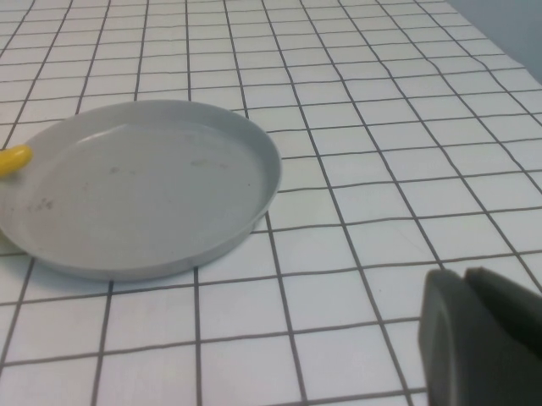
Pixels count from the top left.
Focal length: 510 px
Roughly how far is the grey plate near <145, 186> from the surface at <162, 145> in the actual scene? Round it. 0.05 metres.
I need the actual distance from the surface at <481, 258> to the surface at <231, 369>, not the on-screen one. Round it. 0.17 metres.
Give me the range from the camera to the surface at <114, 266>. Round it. 0.31 metres.
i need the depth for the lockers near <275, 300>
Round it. Lockers not found.
